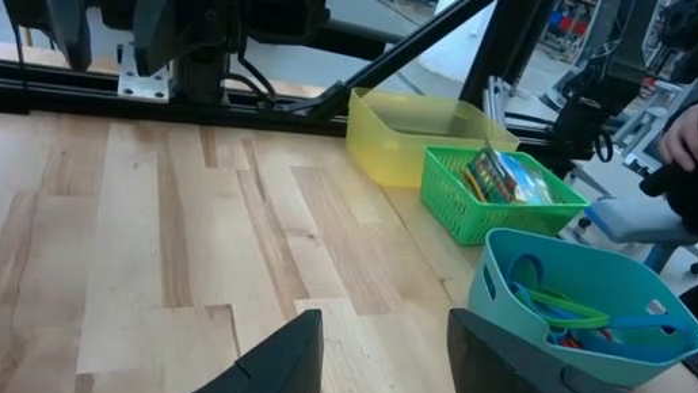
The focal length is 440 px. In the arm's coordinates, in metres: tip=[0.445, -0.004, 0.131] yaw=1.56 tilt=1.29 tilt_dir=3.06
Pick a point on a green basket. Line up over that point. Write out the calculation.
Green basket: at (470, 217)
Spot straight below the gripper: below the image
Offset right in the image ≈ 0.130 m
Offset up in the image ≈ 0.265 m
Image right, in the arm's axes = (cos(yaw), sin(yaw)) = (cos(1.56), sin(1.56)) = (0.011, 1.000)
Image up, in the arm's axes = (-sin(yaw), cos(yaw)) = (-1.000, 0.011)
Move = offset right * image right + offset up * image up = 0.130 * (0.011, 1.000) + 0.265 * (-1.000, 0.011) = (-0.264, 0.133) m
New position = tip + move = (0.445, -0.004) + (-0.264, 0.133) = (0.181, 0.129) m
Distance to move = sqrt((-0.264)^2 + 0.133^2) = 0.296 m
Lined up before moving (within 0.02 m)? 0.296 >= 0.02, so no
